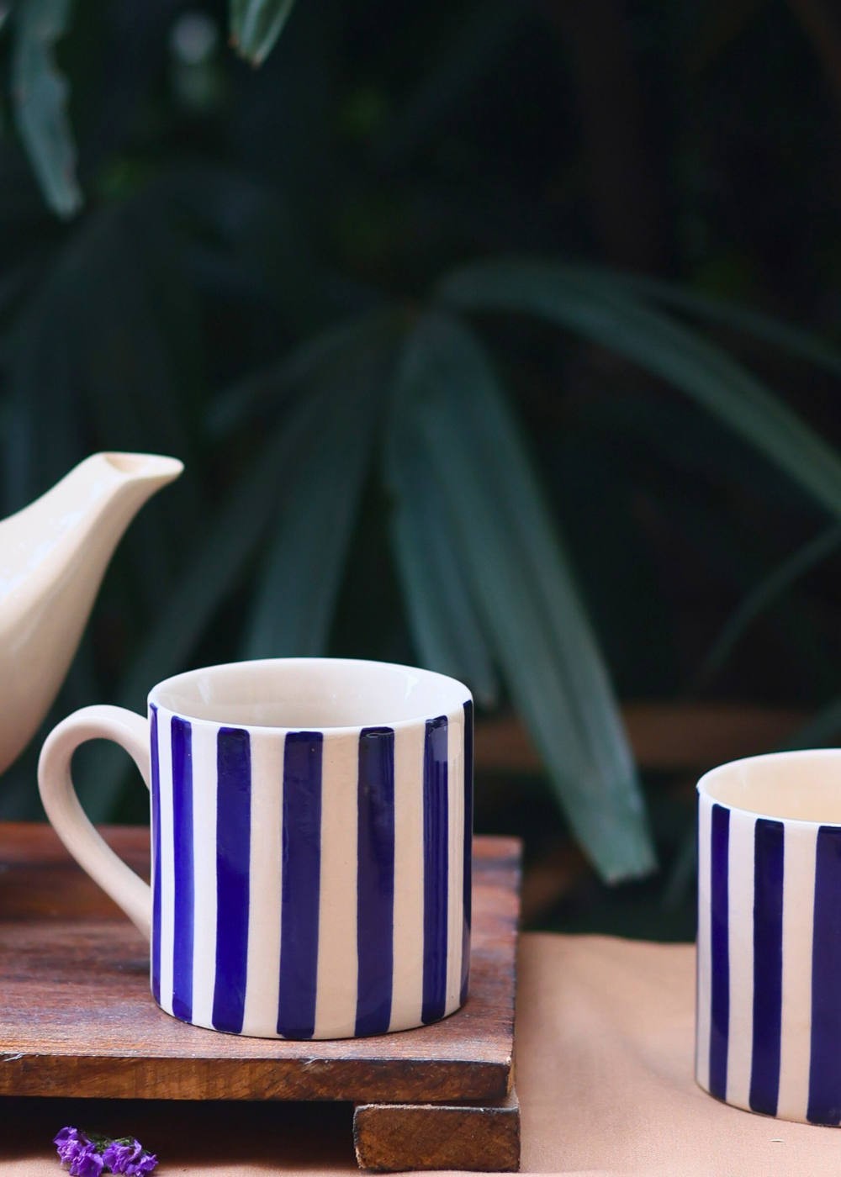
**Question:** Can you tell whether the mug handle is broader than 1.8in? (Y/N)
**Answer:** N

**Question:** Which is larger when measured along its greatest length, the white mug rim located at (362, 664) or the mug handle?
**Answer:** The white mug rim, at its longest.

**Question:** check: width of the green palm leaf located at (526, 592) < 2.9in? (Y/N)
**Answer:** Y

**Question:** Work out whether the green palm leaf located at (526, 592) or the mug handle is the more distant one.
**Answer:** My answer is the green palm leaf.

